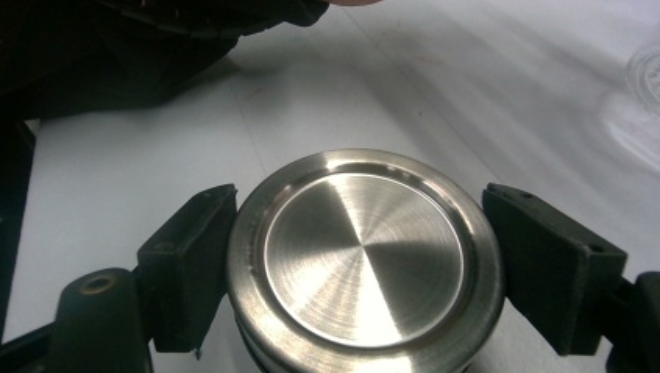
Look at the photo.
* **camera range to the rigid steel lid at <362, 259>:** 0.077 m.
* **depth at the point at <631, 189>:** 0.139 m.
* **camera depth of the point at <589, 158>:** 0.150 m.
* **greater camera distance (the point at <592, 213>, the point at <476, 125>):** The point at <476, 125>.
* **lens-to-point at <347, 28> distance:** 0.222 m.
